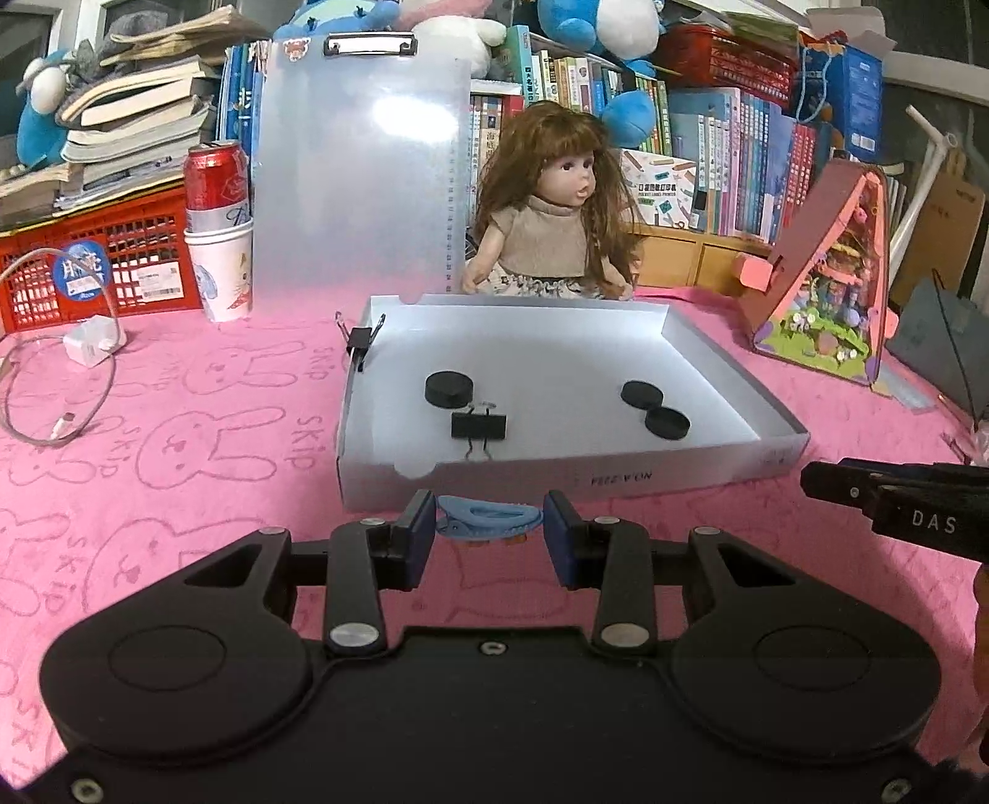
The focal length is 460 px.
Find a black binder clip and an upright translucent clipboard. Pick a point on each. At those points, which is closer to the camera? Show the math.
Black binder clip: at (479, 425), depth ≈ 28.4 cm
Upright translucent clipboard: at (359, 174), depth ≈ 42.3 cm
Compare the depths: 28.4 < 42.3
Closer to the camera: black binder clip
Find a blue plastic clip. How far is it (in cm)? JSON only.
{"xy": [489, 518], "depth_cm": 15.8}
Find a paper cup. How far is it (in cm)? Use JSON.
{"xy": [218, 229], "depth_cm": 36.9}
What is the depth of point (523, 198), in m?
0.447
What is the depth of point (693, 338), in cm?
41.5
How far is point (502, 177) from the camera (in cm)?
42.8
